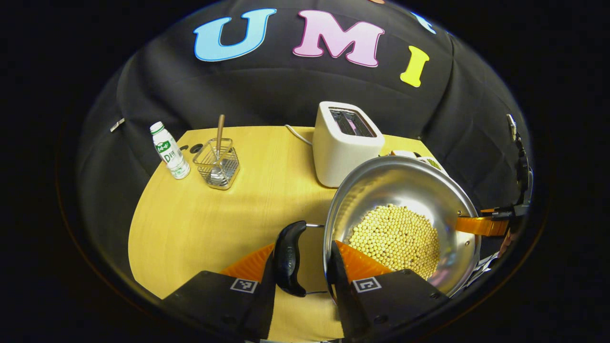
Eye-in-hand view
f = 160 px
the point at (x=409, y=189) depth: 0.215 metres
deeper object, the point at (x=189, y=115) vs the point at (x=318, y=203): the point at (x=189, y=115)
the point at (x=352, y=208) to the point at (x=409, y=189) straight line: 0.120 metres
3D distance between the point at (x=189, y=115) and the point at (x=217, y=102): 0.157 metres
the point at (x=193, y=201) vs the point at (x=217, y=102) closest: the point at (x=193, y=201)
